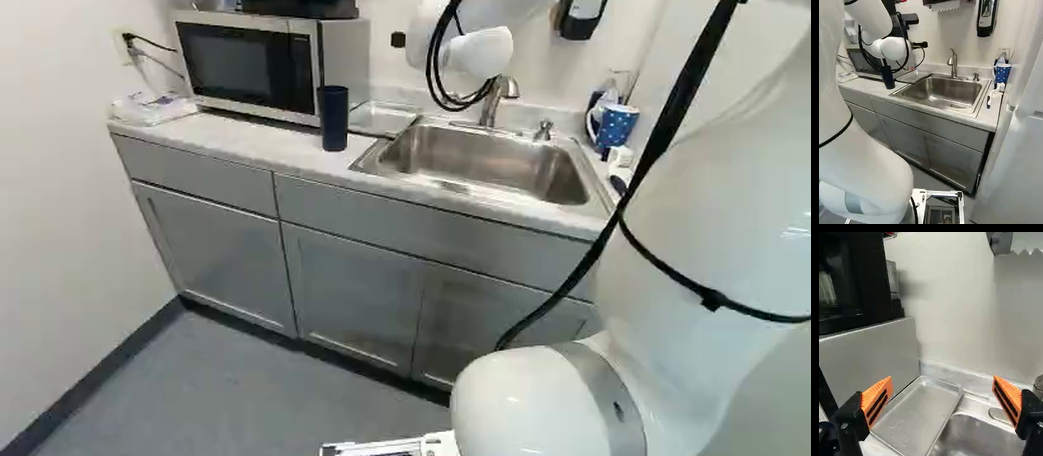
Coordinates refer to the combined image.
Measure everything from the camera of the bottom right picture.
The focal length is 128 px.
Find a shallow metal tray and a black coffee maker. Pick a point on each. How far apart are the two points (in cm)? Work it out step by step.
Shallow metal tray: pixel (920, 417), depth ≈ 46.9 cm
Black coffee maker: pixel (825, 276), depth ≈ 38.3 cm
Gap across the image ≈ 55.5 cm
Depth gap = 46.9 − 38.3 = 8.6 cm
Straight-line distance = √(gap across the image² + depth gap²) = √(55.5² + 8.6²) = 56.2 cm
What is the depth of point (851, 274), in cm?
33.0
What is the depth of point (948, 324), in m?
0.55
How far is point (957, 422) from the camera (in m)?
0.48
